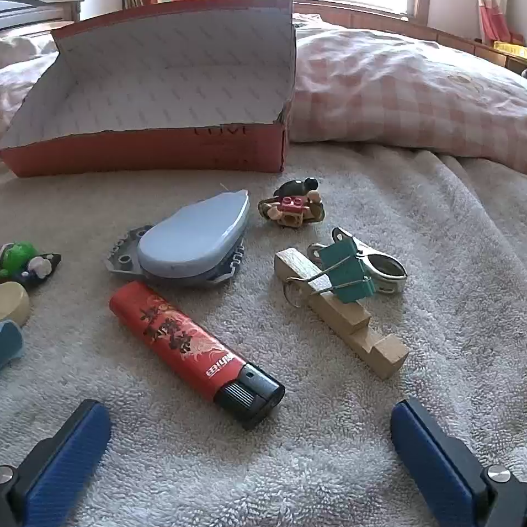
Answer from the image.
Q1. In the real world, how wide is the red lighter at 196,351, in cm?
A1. around 1.9 cm

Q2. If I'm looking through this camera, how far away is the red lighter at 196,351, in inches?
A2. around 4.7 in

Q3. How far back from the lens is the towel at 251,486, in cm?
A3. around 9.3 cm

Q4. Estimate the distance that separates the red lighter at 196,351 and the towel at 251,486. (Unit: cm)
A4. around 5.0 cm

